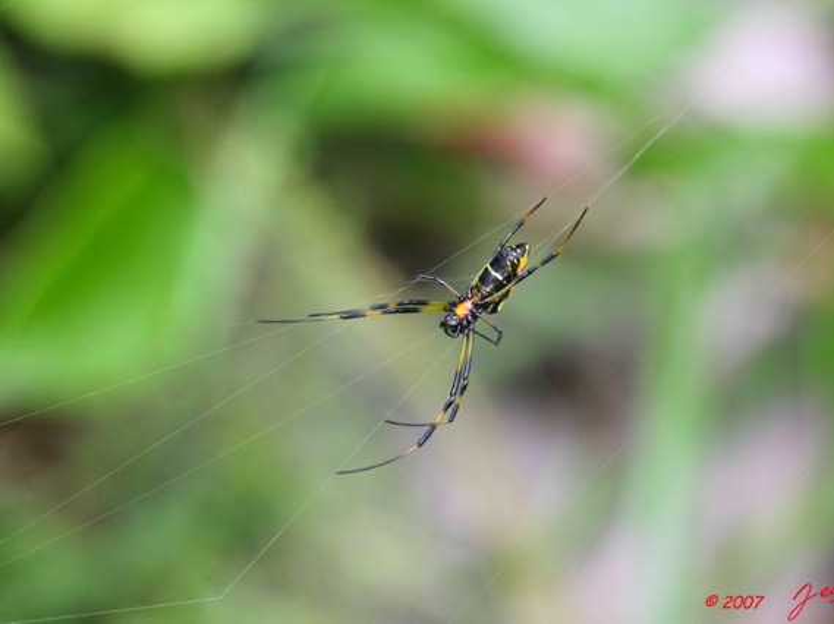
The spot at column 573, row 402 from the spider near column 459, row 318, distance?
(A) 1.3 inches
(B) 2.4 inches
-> (B)
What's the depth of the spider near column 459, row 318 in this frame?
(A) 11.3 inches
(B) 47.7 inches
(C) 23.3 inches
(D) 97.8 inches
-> (A)
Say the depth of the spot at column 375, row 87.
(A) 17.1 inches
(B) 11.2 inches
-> (B)
